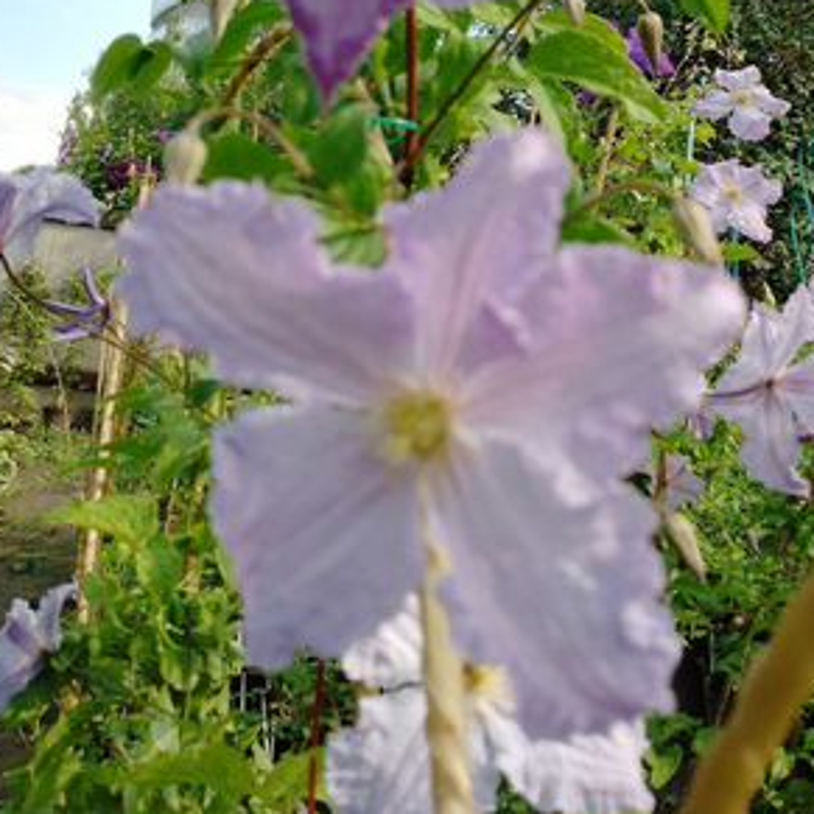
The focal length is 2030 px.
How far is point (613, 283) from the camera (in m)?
0.32
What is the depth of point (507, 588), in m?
0.32
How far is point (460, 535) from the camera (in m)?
0.33
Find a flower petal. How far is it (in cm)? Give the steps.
Position in the image: (261, 292)
Edges: (127, 225), (409, 359)
Span in the image = √((409 - 127)² + (359 - 225)²) = 312 px
Physical span ≈ 5.1 cm
Distance from the camera = focal length × physical span / span in the image = 2030 × 5.1 / 312 = 33.2 cm
